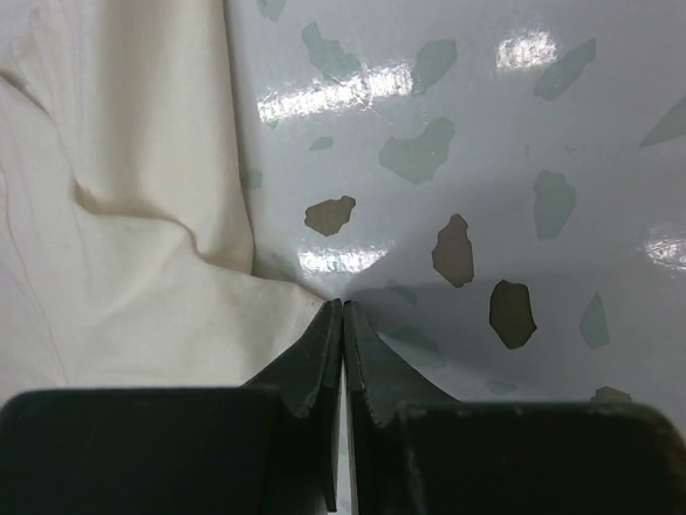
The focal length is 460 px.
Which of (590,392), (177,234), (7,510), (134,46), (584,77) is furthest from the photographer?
(177,234)

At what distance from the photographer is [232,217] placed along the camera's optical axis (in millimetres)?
153

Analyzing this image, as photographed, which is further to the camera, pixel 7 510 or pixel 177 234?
pixel 177 234

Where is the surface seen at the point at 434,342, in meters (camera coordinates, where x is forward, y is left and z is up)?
(0.142, -0.028, -0.026)

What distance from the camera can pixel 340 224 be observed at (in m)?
0.143

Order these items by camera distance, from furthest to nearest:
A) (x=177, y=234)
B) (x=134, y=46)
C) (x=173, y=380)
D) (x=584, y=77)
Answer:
1. (x=173, y=380)
2. (x=177, y=234)
3. (x=134, y=46)
4. (x=584, y=77)

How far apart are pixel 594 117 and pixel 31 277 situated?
268mm

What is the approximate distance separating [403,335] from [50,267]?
0.186 meters

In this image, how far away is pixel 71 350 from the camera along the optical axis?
9.48 inches

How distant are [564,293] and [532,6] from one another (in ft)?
0.226

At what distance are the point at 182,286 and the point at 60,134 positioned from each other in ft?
0.268

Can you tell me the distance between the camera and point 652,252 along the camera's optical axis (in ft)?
0.346

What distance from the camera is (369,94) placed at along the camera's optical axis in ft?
0.407

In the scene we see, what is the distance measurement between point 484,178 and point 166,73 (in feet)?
0.342

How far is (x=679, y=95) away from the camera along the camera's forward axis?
0.307ft

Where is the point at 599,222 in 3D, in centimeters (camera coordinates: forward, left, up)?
(10.9, -6.1, 0.8)

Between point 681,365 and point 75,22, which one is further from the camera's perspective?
point 75,22

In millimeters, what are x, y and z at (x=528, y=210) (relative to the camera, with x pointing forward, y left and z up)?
(115, -47, 12)

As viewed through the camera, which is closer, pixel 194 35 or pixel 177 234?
pixel 194 35

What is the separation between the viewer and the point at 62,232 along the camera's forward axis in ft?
0.700

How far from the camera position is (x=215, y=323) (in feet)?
0.564

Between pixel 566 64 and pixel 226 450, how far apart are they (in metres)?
0.106

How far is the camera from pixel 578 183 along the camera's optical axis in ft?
0.354
